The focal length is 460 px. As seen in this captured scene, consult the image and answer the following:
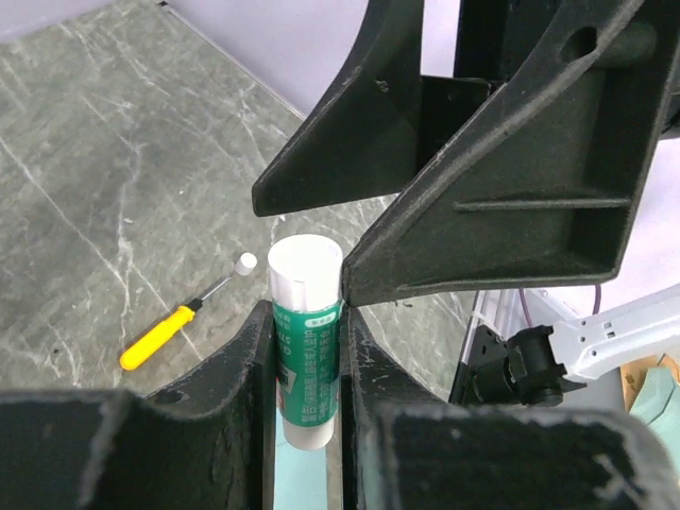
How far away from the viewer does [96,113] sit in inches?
21.77

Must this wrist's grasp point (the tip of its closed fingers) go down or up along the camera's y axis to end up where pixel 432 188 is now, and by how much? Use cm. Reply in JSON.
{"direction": "up", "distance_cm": 3.5}

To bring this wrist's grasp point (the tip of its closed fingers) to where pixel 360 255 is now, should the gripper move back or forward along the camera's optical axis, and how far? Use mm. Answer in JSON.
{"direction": "back", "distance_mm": 35}

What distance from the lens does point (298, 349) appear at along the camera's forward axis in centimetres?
10.2

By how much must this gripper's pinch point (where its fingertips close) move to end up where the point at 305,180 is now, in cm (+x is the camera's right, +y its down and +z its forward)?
(-0.5, -4.8, 3.2)

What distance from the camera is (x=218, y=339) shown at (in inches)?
19.27

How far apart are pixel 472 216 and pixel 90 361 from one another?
0.411m

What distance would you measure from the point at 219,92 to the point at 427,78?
1.834 ft

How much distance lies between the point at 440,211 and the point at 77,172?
0.505 m

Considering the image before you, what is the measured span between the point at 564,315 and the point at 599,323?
14.79 inches

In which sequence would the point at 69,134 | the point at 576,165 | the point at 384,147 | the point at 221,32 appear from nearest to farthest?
the point at 576,165 < the point at 384,147 < the point at 69,134 < the point at 221,32

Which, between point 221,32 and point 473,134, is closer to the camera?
point 473,134

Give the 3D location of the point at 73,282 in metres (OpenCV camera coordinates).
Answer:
(-0.261, 0.027, 0.444)

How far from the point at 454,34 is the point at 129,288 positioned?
531mm

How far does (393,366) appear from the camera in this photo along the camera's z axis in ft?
0.305

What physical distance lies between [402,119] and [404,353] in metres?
0.460

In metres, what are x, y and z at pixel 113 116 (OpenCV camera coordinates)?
(-0.281, -0.172, 0.563)

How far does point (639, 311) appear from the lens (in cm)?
46.6

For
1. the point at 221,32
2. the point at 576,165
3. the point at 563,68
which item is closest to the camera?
the point at 563,68

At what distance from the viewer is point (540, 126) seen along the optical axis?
0.393 feet

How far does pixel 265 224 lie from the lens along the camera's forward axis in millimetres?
600

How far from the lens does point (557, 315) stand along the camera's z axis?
0.839 meters

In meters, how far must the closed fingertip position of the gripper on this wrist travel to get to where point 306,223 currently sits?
0.493

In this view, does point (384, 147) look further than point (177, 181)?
No

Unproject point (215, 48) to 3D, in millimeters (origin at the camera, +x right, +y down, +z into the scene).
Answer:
(-200, -330, 729)

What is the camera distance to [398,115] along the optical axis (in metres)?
0.192

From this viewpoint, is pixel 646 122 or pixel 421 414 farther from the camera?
pixel 646 122
